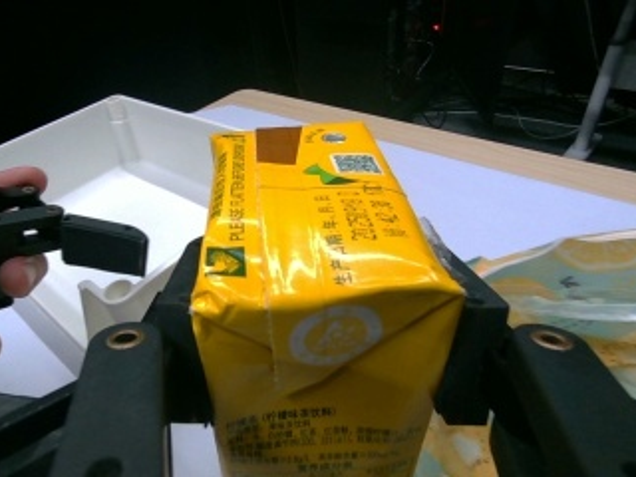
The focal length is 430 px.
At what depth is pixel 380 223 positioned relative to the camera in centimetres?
7.6

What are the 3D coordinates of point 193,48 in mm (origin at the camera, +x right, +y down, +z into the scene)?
(-446, -681, 1505)

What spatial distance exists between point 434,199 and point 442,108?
164.7cm

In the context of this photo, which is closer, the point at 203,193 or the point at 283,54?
the point at 203,193

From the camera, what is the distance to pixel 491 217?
381 mm

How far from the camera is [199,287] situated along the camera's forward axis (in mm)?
65

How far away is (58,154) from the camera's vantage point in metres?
0.428

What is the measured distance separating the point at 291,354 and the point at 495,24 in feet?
5.571

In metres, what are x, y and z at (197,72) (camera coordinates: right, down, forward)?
(-0.444, -0.613, 1.553)

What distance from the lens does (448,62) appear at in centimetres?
194.3

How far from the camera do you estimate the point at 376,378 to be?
0.239 feet

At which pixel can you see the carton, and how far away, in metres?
(322,289), 0.064 metres

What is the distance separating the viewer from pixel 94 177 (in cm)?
46.8

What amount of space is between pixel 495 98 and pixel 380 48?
0.432m

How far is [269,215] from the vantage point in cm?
7.8

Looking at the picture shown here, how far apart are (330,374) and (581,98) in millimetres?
2107

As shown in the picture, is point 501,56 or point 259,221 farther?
point 501,56

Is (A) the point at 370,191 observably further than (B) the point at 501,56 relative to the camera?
No
